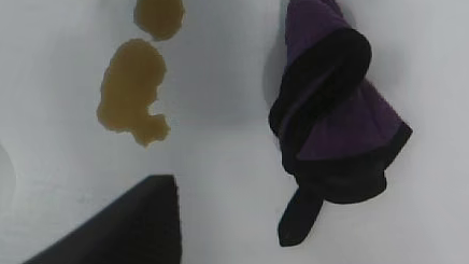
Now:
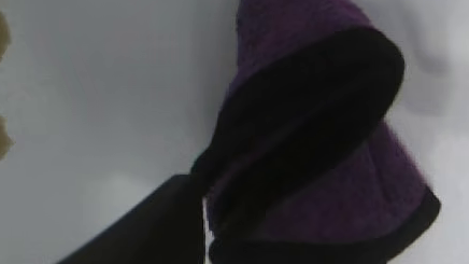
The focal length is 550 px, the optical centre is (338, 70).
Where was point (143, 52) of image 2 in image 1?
[238, 67]
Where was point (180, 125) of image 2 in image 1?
[262, 107]
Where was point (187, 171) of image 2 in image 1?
[268, 134]
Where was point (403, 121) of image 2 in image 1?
[390, 88]
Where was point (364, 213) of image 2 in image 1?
[364, 135]
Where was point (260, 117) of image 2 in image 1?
[299, 82]
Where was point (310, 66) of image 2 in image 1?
[320, 51]
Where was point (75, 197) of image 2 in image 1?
[207, 158]
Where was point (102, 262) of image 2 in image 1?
on the gripper
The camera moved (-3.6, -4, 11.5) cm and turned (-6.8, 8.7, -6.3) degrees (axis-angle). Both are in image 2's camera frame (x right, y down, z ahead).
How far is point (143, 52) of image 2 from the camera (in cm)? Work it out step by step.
Same point in image 1: (238, 67)
Lens distortion: small
With the camera's turn undone = (238, 67) rotated by (6.8, -8.7, 6.3) degrees = (152, -16)
Parallax in y = -16 - 52 = -68 px
Pixels from centre = -16 - 70 = -86 px
Depth = (focal length * move down - pixels from centre * move ahead) / parallax = (550 * (-4) - (-86) * 11.5) / (-68) = (-2200 - (-989)) / (-68) = -1211 / (-68) = 17.8 cm
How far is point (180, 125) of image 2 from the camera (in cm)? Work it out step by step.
Same point in image 1: (262, 107)
Lens distortion: small
With the camera's turn undone = (262, 107) rotated by (6.8, -8.7, 6.3) degrees = (174, 28)
Parallax in y = 28 - 125 = -97 px
Pixels from centre = 28 - 70 = -42 px
Depth = (focal length * move down - pixels from centre * move ahead) / parallax = (550 * (-4) - (-42) * 11.5) / (-97) = (-2200 - (-483)) / (-97) = -1717 / (-97) = 17.7 cm
